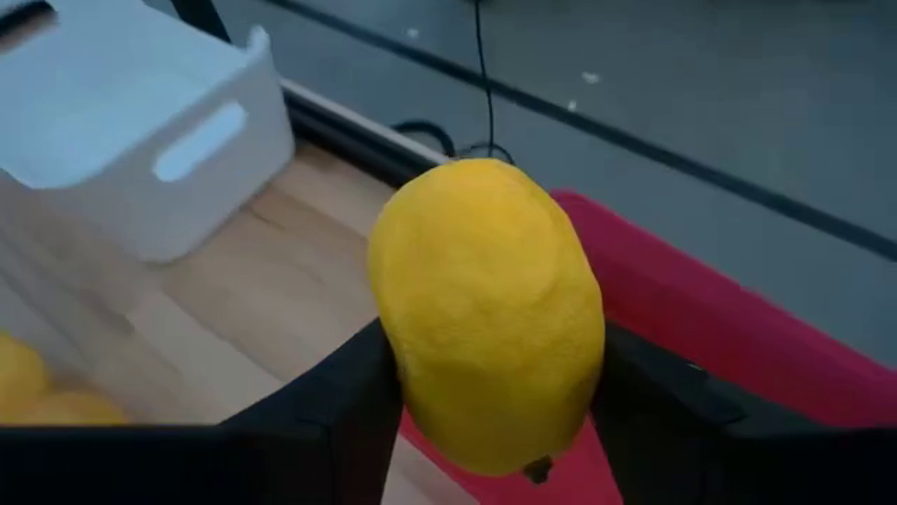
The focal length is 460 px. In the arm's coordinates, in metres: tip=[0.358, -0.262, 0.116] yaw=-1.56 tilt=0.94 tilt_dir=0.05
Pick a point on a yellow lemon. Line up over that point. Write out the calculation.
Yellow lemon: pixel (487, 316)
Spot straight below the gripper: (496, 332)
Offset right in the image ≈ -0.003 m
Offset up in the image ≈ -0.010 m (as if seen from straight overhead; perspective puts the point's pixel above the landing spot)
Image right, in the arm's axes = (cos(yaw), sin(yaw)) = (cos(-1.56), sin(-1.56)) = (0.011, -1.000)
Image up, in the arm's axes = (-sin(yaw), cos(yaw)) = (1.000, 0.011)
Move = offset right · image right + offset up · image up = -0.003 · (0.011, -1.000) + (-0.010) · (1.000, 0.011) = (-0.010, 0.003) m
Target = tip + move = (0.358, -0.262) + (-0.010, 0.003) = (0.348, -0.259) m
Length of the move = √((-0.010)² + 0.003²) = 0.010 m
Lined up already (within 0.02 m)? 0.010 < 0.02, so yes
